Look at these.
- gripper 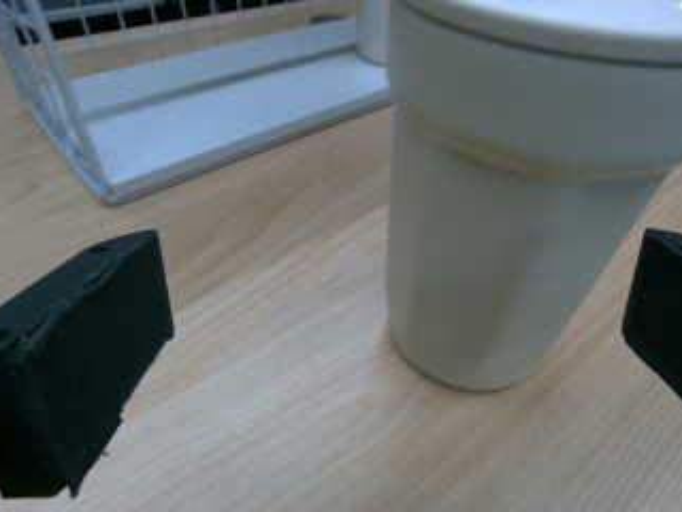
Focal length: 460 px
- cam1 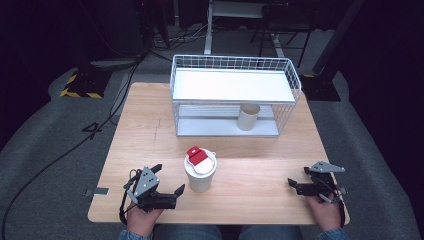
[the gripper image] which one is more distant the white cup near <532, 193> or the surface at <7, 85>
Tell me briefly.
The surface at <7, 85> is the farther one.
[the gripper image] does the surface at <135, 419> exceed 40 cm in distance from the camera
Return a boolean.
false
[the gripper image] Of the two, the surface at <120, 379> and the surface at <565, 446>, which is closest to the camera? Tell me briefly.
The surface at <120, 379> is closer to the camera.
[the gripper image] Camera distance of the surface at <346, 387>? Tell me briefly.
About 18.8 cm from the camera.
